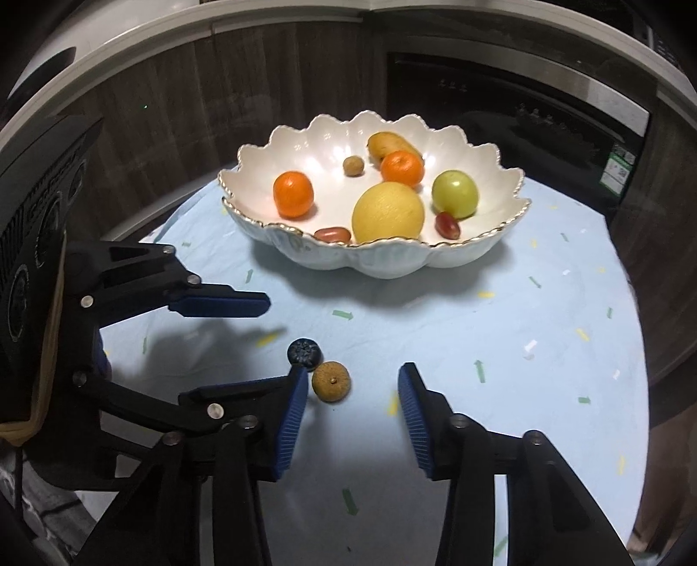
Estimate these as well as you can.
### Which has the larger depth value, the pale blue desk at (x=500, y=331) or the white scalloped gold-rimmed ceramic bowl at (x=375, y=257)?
pale blue desk

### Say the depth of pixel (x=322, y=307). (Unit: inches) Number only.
7.6

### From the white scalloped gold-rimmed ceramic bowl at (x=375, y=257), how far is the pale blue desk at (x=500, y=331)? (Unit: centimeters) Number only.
10.9

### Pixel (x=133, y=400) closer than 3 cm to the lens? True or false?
False

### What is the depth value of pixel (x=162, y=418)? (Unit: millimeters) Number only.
75

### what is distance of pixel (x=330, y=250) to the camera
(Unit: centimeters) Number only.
14.9

